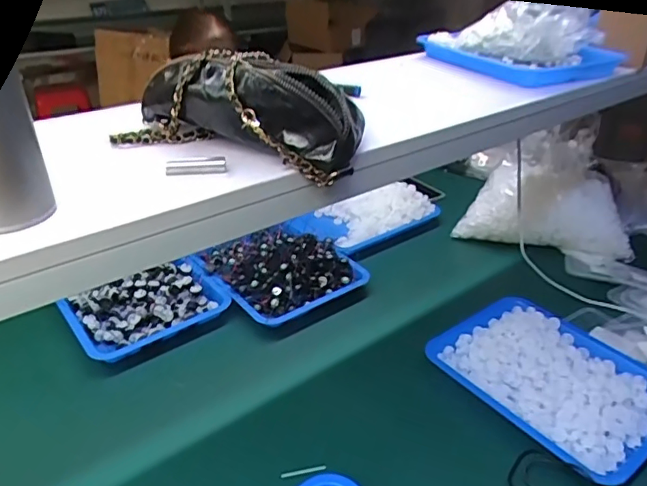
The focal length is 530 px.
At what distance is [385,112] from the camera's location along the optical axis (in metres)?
1.065

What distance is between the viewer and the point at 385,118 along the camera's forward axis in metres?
1.070

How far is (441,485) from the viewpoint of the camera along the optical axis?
27.36 inches

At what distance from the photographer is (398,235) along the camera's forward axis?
112.4 cm

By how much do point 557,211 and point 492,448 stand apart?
0.543 metres

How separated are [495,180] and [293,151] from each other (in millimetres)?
705

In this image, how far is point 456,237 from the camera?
114.1cm

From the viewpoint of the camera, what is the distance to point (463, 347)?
87.5 cm

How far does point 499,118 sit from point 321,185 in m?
0.274

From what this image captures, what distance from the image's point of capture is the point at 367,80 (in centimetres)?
100.5

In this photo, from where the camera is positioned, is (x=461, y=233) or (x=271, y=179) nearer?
(x=271, y=179)

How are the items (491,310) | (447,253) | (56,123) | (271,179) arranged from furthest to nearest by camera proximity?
(447,253)
(491,310)
(56,123)
(271,179)

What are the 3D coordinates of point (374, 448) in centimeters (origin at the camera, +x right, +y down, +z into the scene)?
(7.0, 28.1, 72.3)

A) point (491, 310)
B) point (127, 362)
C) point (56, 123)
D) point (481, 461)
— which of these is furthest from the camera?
point (491, 310)

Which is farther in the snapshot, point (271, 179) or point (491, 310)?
point (491, 310)

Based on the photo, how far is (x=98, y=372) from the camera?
83.7cm

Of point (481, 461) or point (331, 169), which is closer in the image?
point (331, 169)

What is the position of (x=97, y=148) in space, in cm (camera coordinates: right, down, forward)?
(-23.2, -9.7, 54.2)

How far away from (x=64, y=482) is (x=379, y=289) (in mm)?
602

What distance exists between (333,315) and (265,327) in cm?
12.7

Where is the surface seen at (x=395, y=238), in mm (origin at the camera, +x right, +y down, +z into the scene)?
(152, -9, 1120)

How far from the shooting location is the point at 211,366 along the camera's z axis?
2.863 feet

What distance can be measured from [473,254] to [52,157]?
81.4cm
